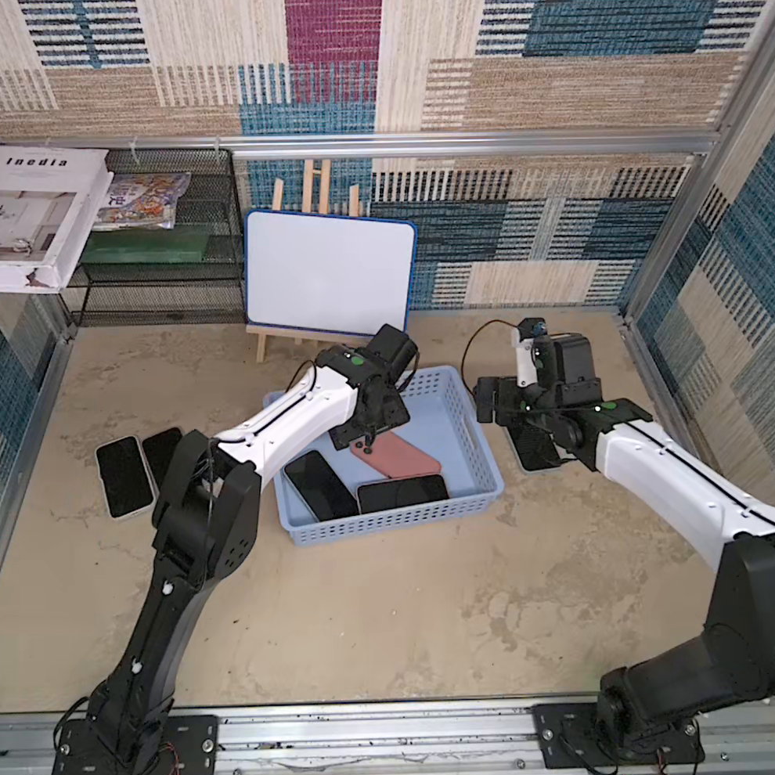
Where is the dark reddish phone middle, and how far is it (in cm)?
(531, 457), 101.2 cm
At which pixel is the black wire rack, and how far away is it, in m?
(188, 272), 1.171 m
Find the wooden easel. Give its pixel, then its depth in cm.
(322, 172), 98.7 cm
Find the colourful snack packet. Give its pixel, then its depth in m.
(140, 199), 0.865 m
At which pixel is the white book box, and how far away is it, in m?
(23, 217), 0.767 m
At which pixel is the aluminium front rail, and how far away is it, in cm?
(756, 762), 73.6 cm
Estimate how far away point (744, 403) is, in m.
0.950
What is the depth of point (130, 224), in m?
0.827
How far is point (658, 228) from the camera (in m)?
1.119
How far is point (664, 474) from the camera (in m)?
0.548
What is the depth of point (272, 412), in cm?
63.0
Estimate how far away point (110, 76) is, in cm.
87.5
